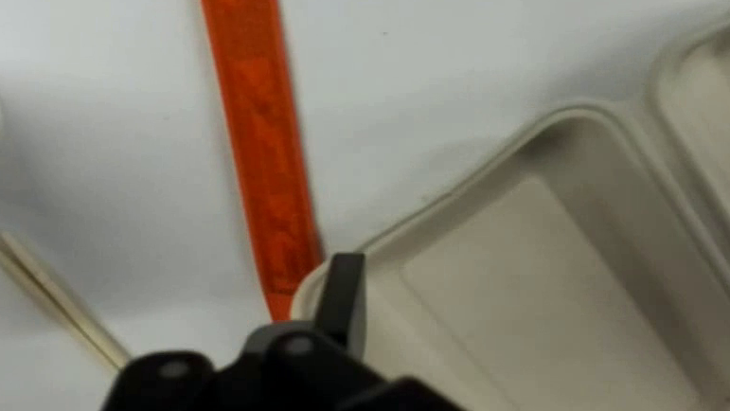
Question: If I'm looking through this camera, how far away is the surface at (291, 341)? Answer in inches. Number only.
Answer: 5

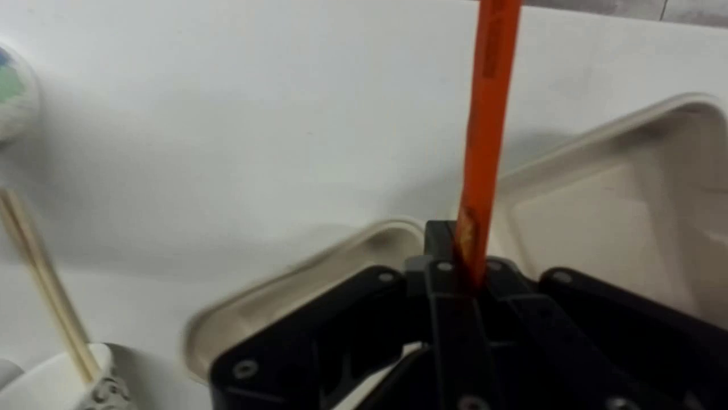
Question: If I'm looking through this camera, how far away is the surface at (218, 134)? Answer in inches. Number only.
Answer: 10

